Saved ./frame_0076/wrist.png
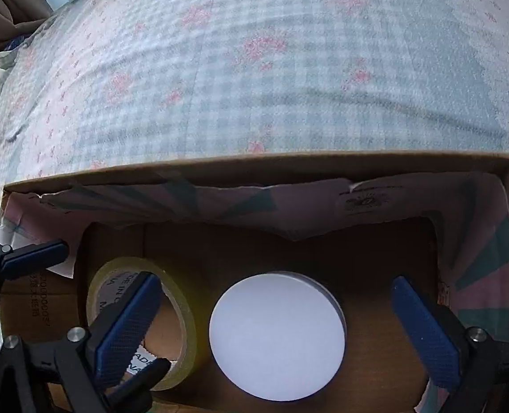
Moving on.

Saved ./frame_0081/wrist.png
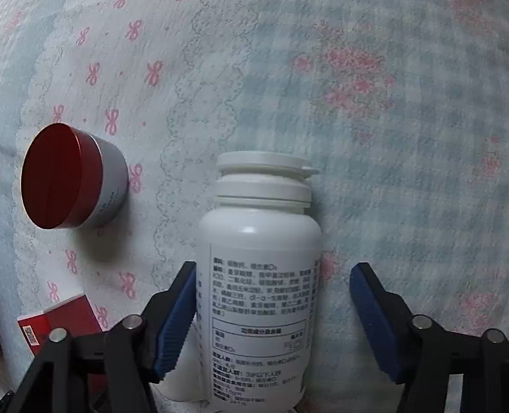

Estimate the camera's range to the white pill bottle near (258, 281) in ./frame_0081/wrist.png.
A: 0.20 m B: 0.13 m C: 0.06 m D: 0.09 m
D
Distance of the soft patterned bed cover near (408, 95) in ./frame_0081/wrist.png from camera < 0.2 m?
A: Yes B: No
A
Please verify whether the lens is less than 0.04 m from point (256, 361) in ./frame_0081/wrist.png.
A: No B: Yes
A
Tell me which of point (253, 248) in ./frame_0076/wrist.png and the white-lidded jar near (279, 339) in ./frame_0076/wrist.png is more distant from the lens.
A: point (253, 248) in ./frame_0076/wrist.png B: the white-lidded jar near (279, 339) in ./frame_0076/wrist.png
A
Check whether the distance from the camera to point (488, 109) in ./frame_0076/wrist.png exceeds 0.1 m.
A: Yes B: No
A
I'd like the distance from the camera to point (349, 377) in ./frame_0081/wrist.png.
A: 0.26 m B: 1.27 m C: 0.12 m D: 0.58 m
C
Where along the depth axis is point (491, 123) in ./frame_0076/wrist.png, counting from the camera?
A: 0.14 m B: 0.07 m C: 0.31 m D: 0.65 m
A
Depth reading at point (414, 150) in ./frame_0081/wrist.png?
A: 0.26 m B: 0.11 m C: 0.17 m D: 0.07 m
B
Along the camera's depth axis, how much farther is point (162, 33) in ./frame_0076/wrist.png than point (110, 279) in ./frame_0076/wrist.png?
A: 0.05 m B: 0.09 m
B
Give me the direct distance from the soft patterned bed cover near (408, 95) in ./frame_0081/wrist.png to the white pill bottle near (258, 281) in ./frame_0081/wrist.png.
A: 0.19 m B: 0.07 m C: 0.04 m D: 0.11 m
D
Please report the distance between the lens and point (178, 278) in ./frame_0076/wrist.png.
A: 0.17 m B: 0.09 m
A
